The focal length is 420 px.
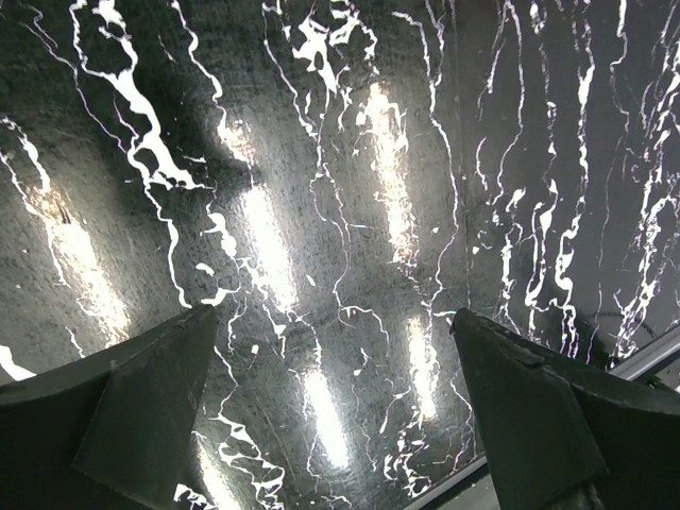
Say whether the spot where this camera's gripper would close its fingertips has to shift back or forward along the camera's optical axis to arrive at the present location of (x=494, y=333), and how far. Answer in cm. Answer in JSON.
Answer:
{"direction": "back", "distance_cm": 3.2}

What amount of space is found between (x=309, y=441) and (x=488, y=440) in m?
0.240

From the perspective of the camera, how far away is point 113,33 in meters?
0.185

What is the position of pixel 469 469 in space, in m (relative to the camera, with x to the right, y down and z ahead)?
(0.142, 0.234, 0.457)

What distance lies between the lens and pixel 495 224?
0.336 m

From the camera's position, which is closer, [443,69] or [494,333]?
[494,333]

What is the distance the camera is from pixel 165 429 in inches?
4.15

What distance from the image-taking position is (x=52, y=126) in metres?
0.187

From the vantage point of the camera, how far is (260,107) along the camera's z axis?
0.737ft

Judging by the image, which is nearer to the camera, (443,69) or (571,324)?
(443,69)

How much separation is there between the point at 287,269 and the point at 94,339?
0.116m

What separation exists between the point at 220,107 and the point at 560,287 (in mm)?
357

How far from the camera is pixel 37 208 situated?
19.6 centimetres

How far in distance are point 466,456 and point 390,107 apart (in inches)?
14.75

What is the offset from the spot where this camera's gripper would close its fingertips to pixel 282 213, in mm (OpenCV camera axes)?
(-34, -47, 102)

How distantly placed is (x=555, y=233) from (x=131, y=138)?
346mm

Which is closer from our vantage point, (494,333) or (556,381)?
(556,381)

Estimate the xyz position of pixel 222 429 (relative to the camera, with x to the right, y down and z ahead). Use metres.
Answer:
(-0.083, 0.120, 0.289)

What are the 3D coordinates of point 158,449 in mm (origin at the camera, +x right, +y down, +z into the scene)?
(-46, 48, 102)

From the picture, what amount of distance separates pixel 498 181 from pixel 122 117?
25.9 centimetres

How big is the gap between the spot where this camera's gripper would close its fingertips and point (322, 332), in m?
0.152

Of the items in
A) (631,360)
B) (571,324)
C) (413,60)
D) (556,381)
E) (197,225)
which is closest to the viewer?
(556,381)

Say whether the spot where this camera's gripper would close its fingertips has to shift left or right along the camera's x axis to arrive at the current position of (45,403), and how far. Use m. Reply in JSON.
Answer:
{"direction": "left", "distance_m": 0.044}

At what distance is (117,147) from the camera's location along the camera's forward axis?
0.201 meters

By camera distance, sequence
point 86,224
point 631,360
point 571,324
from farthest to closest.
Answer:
point 631,360
point 571,324
point 86,224

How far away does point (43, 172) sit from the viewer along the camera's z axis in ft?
0.628

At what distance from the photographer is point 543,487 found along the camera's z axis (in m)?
0.087
